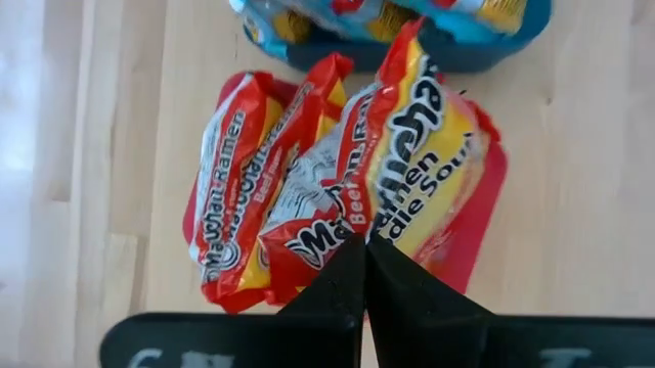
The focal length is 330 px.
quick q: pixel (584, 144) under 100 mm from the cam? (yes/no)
no
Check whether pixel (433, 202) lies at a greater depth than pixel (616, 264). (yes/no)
no
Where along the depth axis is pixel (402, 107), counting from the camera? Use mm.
105 mm
